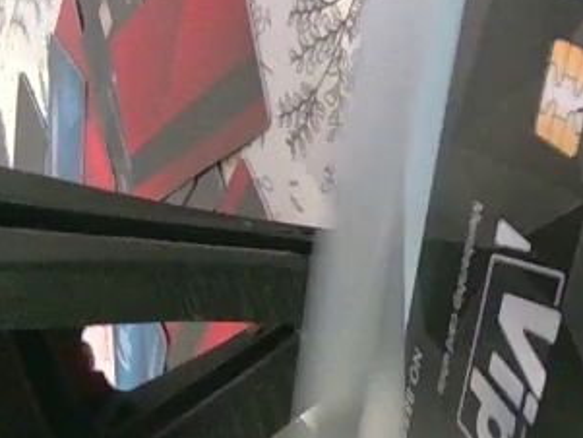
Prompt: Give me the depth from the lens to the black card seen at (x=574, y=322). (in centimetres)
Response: 8.9 cm

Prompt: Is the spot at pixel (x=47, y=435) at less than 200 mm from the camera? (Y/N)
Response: Y

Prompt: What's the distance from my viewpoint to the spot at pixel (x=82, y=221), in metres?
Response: 0.151 m

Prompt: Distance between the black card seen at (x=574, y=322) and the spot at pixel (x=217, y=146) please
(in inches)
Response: 5.4 in

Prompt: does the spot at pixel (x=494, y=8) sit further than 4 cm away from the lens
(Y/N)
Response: Y

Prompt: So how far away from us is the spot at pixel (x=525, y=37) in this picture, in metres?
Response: 0.094 m

